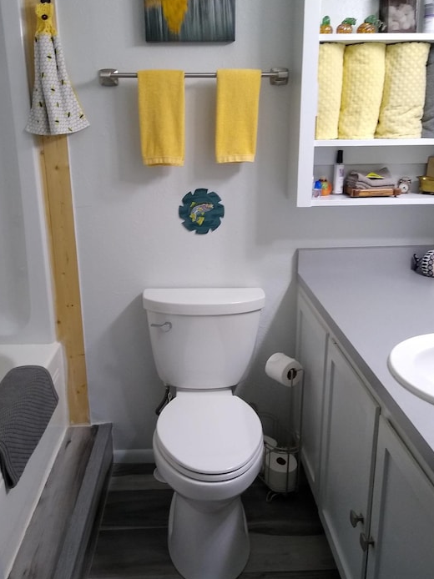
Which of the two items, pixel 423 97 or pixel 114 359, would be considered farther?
pixel 114 359

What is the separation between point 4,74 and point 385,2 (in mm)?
1349

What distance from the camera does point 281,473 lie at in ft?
6.85

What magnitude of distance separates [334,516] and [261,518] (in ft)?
1.41

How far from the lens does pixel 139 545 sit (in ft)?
6.23

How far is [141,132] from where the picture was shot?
6.24ft

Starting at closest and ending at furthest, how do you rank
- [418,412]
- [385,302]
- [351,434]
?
[418,412], [351,434], [385,302]

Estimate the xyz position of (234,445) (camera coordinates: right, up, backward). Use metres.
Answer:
(0.06, -0.49, -1.67)

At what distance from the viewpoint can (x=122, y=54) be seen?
1.92 metres

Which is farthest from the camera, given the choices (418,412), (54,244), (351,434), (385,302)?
(54,244)

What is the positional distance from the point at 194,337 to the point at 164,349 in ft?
0.43

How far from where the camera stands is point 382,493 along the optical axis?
1.24 meters

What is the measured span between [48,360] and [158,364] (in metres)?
0.42

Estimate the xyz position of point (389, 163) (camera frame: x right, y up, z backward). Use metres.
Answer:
(0.66, 0.48, -2.07)

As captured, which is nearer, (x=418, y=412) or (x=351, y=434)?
(x=418, y=412)

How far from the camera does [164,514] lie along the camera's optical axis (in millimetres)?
2045

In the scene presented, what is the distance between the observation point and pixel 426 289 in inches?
75.1

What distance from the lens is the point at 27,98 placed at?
190 cm

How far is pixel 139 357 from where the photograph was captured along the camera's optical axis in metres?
2.24

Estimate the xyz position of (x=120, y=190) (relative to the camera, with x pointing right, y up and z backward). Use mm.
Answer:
(-372, 381, -2050)

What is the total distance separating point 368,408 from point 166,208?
113 cm

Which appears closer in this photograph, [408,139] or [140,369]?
[408,139]

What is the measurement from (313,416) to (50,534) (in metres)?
0.97
